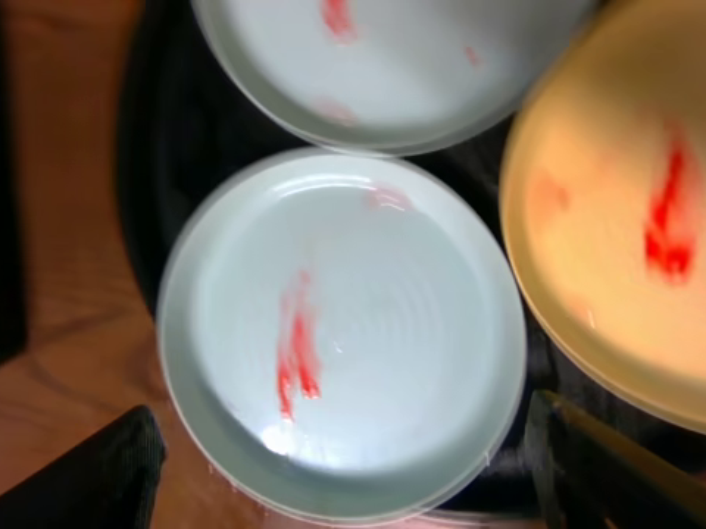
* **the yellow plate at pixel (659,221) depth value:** 21.7 centimeters
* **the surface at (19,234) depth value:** 32.1 centimeters
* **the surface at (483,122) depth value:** 22.5 centimeters
